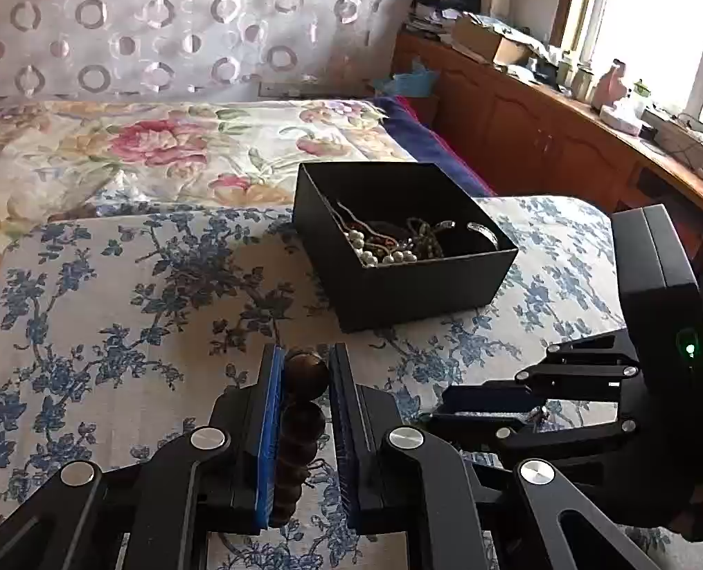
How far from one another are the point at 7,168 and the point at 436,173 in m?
0.962

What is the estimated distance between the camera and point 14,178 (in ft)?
2.345

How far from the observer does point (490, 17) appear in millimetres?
1692

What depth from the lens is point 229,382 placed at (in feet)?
0.758

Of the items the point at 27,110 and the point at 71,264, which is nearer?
the point at 71,264

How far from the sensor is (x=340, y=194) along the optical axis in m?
0.346

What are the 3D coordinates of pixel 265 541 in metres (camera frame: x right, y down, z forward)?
(-0.036, 0.121, 0.170)

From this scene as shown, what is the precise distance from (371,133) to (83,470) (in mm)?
1377

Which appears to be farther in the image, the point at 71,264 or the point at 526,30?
the point at 526,30

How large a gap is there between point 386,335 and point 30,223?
29.99 inches

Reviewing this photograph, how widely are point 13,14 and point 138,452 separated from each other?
6.885 ft

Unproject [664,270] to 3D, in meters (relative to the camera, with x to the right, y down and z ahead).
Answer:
(0.108, -0.002, 0.117)

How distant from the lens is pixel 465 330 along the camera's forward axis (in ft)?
0.997

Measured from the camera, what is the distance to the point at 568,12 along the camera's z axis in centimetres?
154.1

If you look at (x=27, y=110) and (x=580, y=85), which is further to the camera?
(x=580, y=85)

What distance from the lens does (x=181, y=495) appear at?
0.200ft

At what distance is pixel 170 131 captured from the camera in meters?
1.078

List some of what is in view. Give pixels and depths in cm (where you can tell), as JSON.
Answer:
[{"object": "brown wooden bead bracelet", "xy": [300, 424]}, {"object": "flowered quilt", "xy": [169, 154], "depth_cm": 97.9}]
